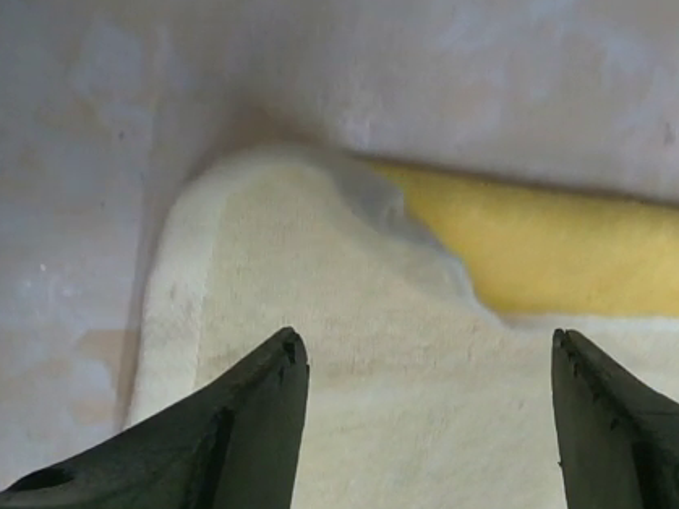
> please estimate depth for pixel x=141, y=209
17.8 centimeters
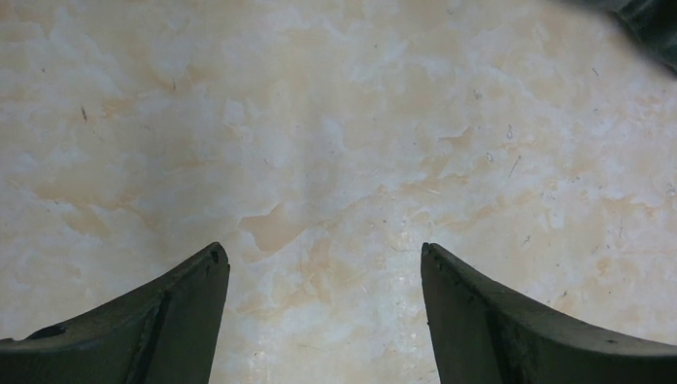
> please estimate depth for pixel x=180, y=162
26.2 centimeters
